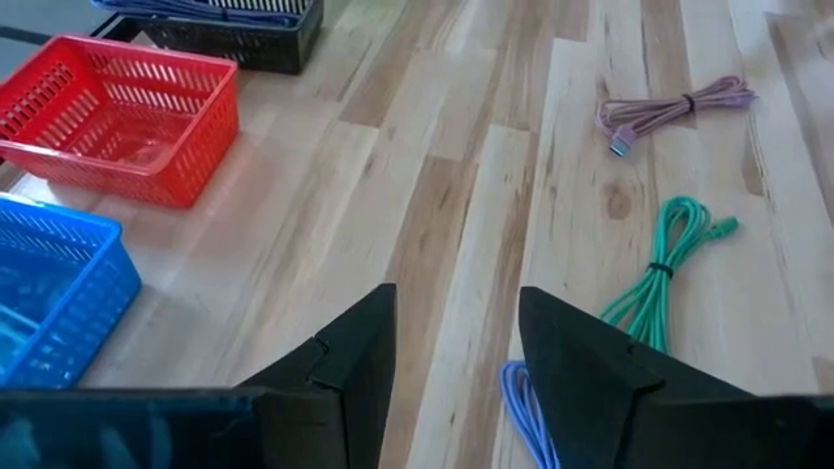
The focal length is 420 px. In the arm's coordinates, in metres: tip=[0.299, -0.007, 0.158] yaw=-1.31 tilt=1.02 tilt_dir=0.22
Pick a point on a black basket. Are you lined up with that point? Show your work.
Black basket: at (267, 47)
Where the gripper would land, going straight down: (423, 446)
Gap right in the image ≈ -0.139 m
Gap up in the image ≈ 0.305 m
Image right, in the arm's axes = (cos(yaw), sin(yaw)) = (cos(-1.31), sin(-1.31)) = (0.258, -0.966)
Image up, in the arm's axes = (-sin(yaw), cos(yaw)) = (0.966, 0.258)
Move = gap right * image right + gap up * image up = -0.139 * (0.258, -0.966) + 0.305 * (0.966, 0.258) = (0.259, 0.213) m
New position = tip + move = (0.299, -0.007) + (0.259, 0.213) = (0.558, 0.206) m
Distance to move = sqrt(0.259^2 + 0.213^2) = 0.335 m
Lined up (within 0.02 m)? 0.335 >= 0.02, so no
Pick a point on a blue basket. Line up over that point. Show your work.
Blue basket: at (59, 259)
Where the gripper would land, going straight down: (423, 446)
Gap right in the image ≈ -0.245 m
Gap up in the image ≈ 0.109 m
Image right, in the arm's axes = (cos(yaw), sin(yaw)) = (cos(-1.31), sin(-1.31)) = (0.258, -0.966)
Image up, in the arm's axes = (-sin(yaw), cos(yaw)) = (0.966, 0.258)
Move = gap right * image right + gap up * image up = -0.245 * (0.258, -0.966) + 0.109 * (0.966, 0.258) = (0.042, 0.265) m
New position = tip + move = (0.299, -0.007) + (0.042, 0.265) = (0.341, 0.258) m
Distance to move = sqrt(0.042^2 + 0.265^2) = 0.268 m
Lined up to begin with (within 0.02 m)? 0.268 >= 0.02, so no
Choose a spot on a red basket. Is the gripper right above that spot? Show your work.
Red basket: at (120, 110)
Where the gripper would land, going straight down: (423, 446)
Gap right in the image ≈ -0.261 m
Gap up in the image ≈ 0.255 m
Image right, in the arm's axes = (cos(yaw), sin(yaw)) = (cos(-1.31), sin(-1.31)) = (0.258, -0.966)
Image up, in the arm's axes = (-sin(yaw), cos(yaw)) = (0.966, 0.258)
Move = gap right * image right + gap up * image up = -0.261 * (0.258, -0.966) + 0.255 * (0.966, 0.258) = (0.179, 0.318) m
New position = tip + move = (0.299, -0.007) + (0.179, 0.318) = (0.478, 0.311) m
Distance to move = sqrt(0.179^2 + 0.318^2) = 0.365 m
Lined up (within 0.02 m)? 0.365 >= 0.02, so no
